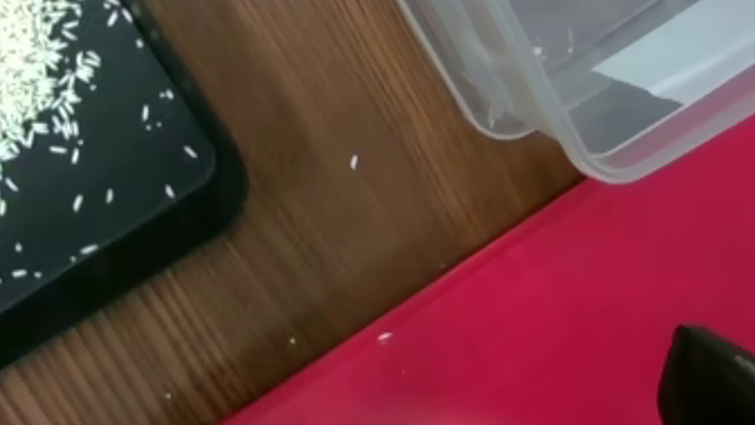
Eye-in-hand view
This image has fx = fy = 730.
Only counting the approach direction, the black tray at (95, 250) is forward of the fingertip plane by 0.185 m.
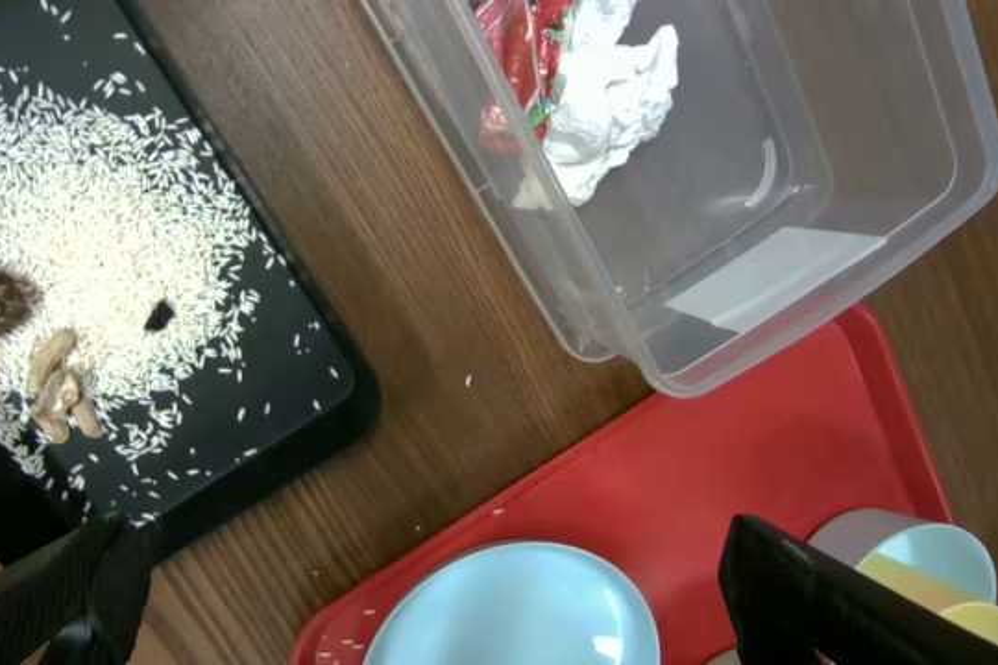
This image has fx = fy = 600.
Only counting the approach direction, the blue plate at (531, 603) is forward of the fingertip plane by 0.184 m.
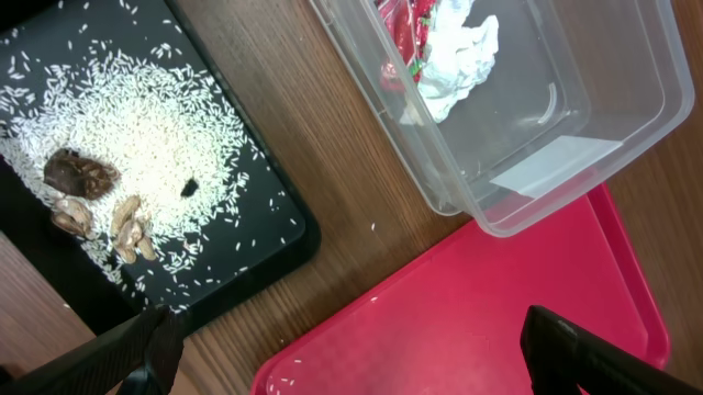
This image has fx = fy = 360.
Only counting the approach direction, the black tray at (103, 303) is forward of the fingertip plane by 0.154 m.
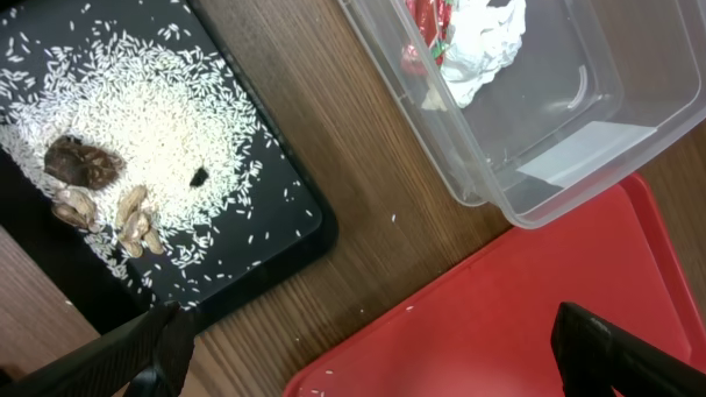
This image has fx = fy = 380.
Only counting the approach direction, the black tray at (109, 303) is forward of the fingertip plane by 0.153 m.
